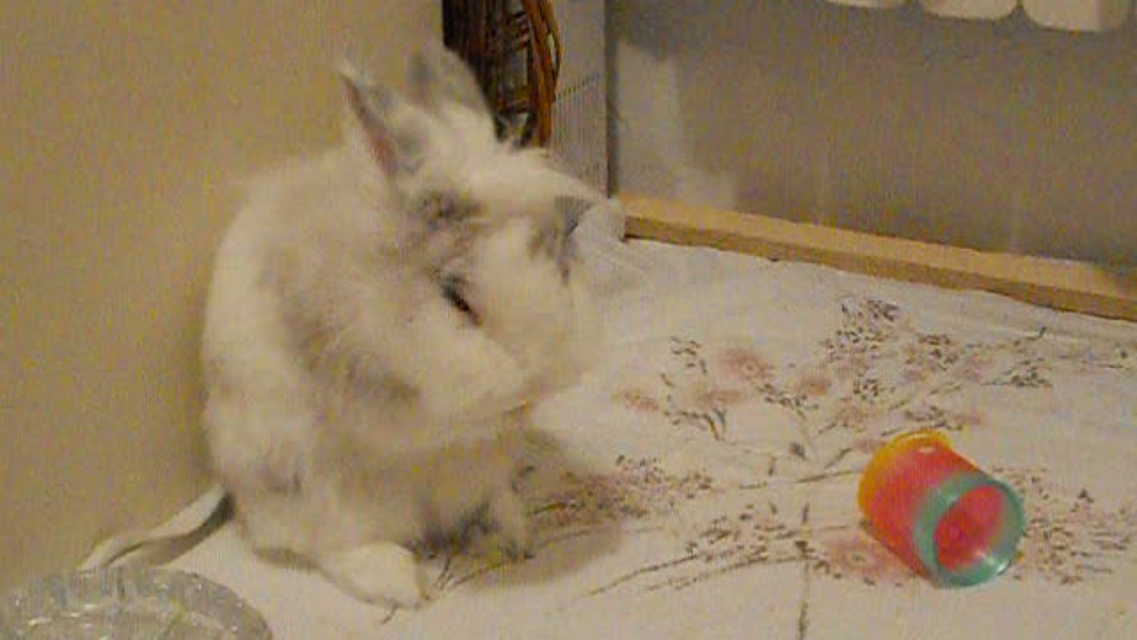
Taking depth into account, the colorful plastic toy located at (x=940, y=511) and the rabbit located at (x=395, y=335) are 0.285 m apart.
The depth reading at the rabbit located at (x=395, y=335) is 0.939 m.
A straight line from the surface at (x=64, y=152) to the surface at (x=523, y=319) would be 0.232 m long.
